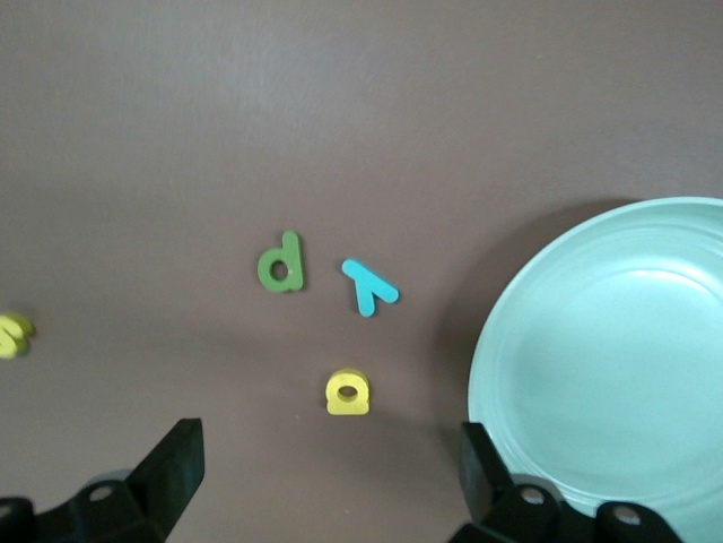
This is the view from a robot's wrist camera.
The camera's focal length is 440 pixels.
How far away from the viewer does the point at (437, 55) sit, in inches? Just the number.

8.9

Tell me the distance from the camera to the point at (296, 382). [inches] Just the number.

10.1

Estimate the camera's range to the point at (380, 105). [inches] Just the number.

9.1

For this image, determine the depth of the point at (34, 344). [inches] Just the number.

10.3

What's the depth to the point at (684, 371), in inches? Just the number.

9.5

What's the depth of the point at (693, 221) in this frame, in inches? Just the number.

8.6

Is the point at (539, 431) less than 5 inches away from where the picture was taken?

No

